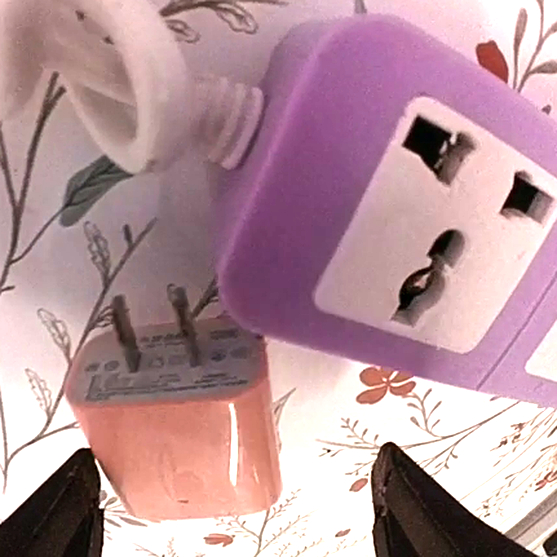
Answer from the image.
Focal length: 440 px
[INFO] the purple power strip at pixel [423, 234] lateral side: right
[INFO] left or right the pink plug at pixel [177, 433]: left
